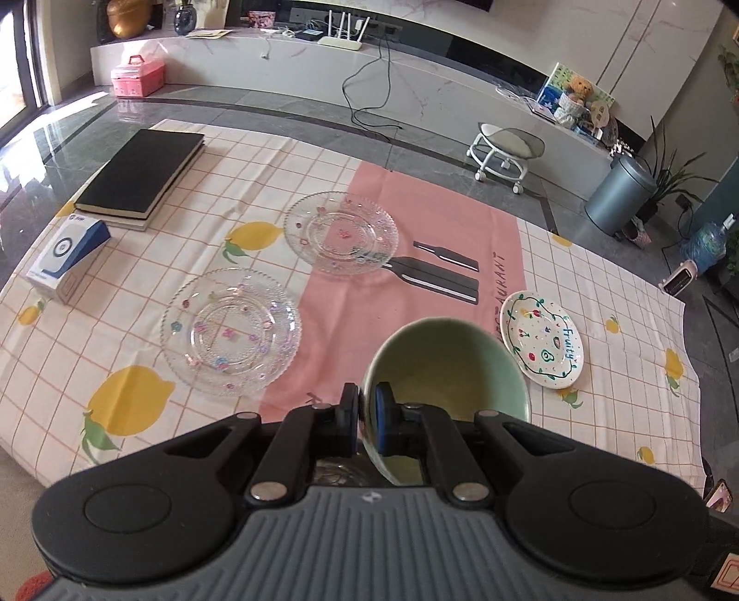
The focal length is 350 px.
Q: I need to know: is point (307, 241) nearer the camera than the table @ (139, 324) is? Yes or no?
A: No
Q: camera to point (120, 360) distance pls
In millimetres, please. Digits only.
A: 293
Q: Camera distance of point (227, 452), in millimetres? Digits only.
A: 71
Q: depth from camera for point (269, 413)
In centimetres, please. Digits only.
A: 30.9
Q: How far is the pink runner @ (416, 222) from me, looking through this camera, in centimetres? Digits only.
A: 50.2
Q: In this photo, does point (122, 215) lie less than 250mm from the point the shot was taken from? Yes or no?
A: No
